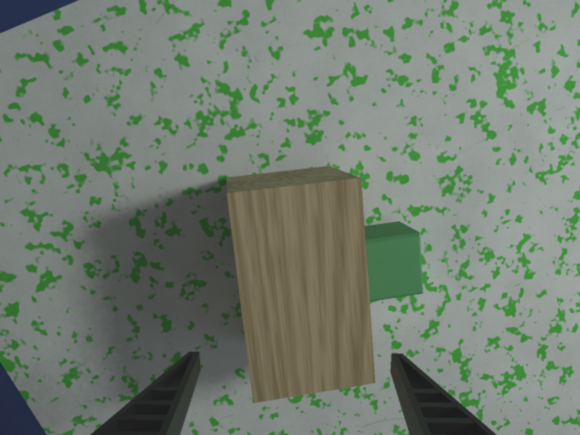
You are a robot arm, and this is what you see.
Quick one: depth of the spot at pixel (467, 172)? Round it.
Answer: 10 inches
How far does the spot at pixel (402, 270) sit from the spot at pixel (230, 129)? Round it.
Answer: 4 inches
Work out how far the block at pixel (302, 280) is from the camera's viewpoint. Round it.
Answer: 8 inches
